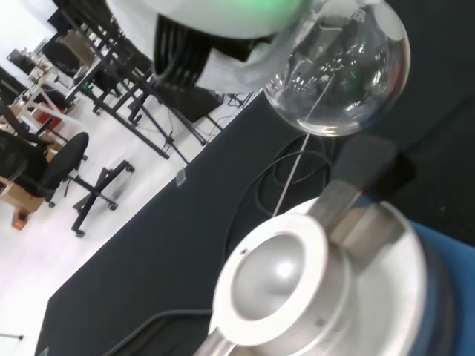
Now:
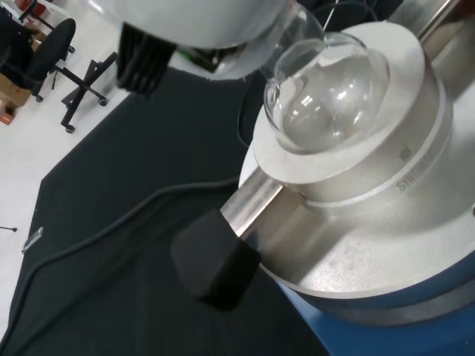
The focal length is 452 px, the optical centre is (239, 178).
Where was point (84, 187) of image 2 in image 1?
[87, 311]
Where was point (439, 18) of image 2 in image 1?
[342, 212]
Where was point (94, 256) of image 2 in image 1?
out of view
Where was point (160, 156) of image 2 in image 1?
[156, 283]
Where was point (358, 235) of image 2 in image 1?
out of view
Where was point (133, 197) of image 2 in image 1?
[130, 324]
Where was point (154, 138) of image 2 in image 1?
[151, 264]
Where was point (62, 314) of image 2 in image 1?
out of view
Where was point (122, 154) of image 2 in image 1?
[123, 279]
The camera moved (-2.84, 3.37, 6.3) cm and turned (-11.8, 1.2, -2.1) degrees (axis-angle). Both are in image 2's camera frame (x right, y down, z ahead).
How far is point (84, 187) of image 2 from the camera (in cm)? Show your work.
Same point in image 1: (87, 311)
Lens distortion: small
Without the rotation = (87, 311) rotated by (11.8, -1.2, 2.1) degrees = (79, 209)
Disparity in y = 209 - 187 = 22 px
Pixels from centre = 209 - 178 = 31 px
Depth = (focal length * move down - pixels from centre * move ahead) / disparity = (452 * 3.37 - 31 * 6.3) / 22 = (1523.24 - 195.3) / 22 = 1327.94 / 22 = 60.4 cm
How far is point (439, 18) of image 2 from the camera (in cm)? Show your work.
Same point in image 1: (342, 212)
Lens distortion: small
Without the rotation = (342, 212) rotated by (11.8, -1.2, 2.1) degrees = (333, 122)
Disparity in x = 333 - 439 = -106 px
Pixels from centre = 333 - 239 = 94 px
Depth = (focal length * move right - pixels from centre * move ahead) / disparity = (452 * (-2.84) - 94 * 6.3) / (-106) = (-1283.68 - 592.2) / (-106) = -1875.88 / (-106) = 17.7 cm
